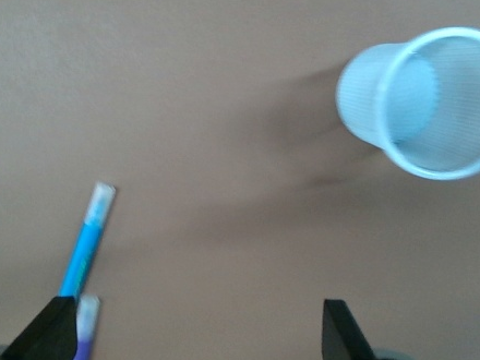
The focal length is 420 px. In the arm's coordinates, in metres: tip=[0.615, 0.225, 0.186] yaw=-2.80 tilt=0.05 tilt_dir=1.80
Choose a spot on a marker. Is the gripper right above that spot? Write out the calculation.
Marker: pixel (104, 194)
Where the gripper would land: (217, 189)
Gap right in the image ≈ -0.094 m
Gap up in the image ≈ -0.003 m
Image right, in the arm's axes = (cos(yaw), sin(yaw)) = (cos(-2.80), sin(-2.80)) = (-0.942, -0.335)
Image up, in the arm's axes = (-sin(yaw), cos(yaw)) = (0.335, -0.942)
Move = gap right × image right + gap up × image up = -0.094 × (-0.942, -0.335) + (-0.003) × (0.335, -0.942) = (0.088, 0.034) m
Goal = tip + move = (0.615, 0.225) + (0.088, 0.034) = (0.703, 0.259) m
Distance to move = √(0.088² + 0.034²) = 0.094 m
Lined up (within 0.02 m)? 0.094 ≥ 0.02, so no
